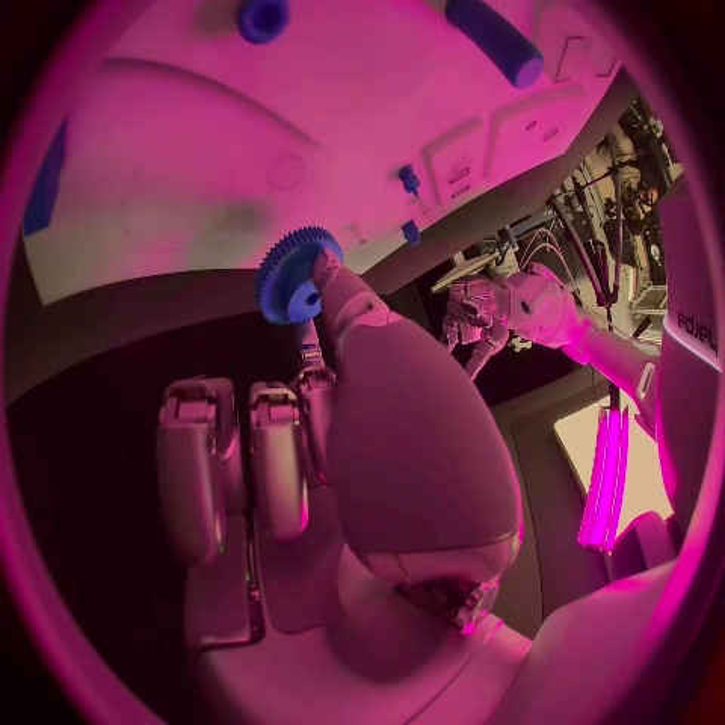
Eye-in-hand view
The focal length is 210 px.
Tell me the distance from the camera to the spot at <249, 260>. No need to be exact.
Answer: about 156 millimetres
What's the depth to the spot at <523, 458>? No need to be exact.
Answer: about 1494 millimetres
So how far is the spot at <242, 266> from the spot at <523, 458>? No need to be exact.
Answer: about 2318 millimetres
